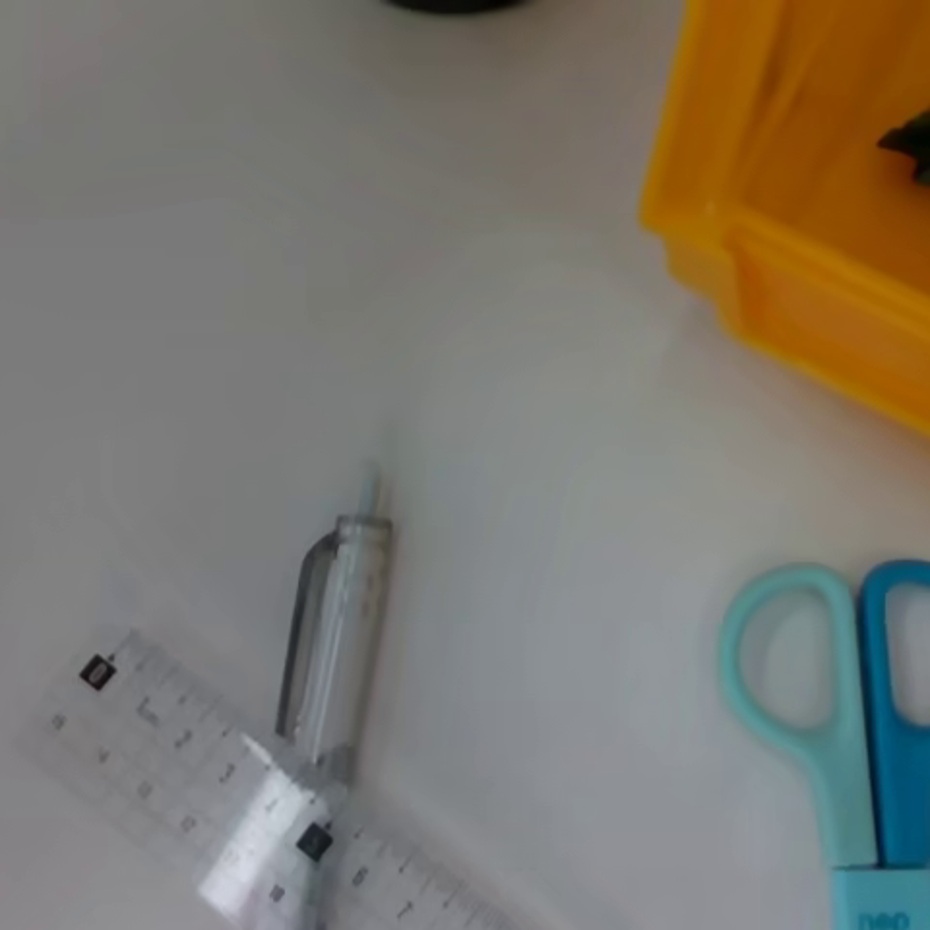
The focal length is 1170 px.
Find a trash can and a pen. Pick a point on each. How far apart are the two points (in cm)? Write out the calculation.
Trash can: at (907, 291), depth ≈ 17.6 cm
Pen: at (336, 628), depth ≈ 22.4 cm
Offset in the image plane ≈ 11.2 cm
Depth offset = 22.4 - 17.6 = 4.8 cm
Total distance = √(offset in the image plane² + depth offset²) = √(11.2² + 4.8²) = 12.2 cm
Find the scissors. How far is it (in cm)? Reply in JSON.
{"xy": [868, 679], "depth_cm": 21.8}
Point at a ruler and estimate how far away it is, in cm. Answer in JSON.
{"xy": [231, 824], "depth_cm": 21.7}
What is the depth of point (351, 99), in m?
0.255
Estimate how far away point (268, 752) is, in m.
0.220
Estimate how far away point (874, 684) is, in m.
0.217
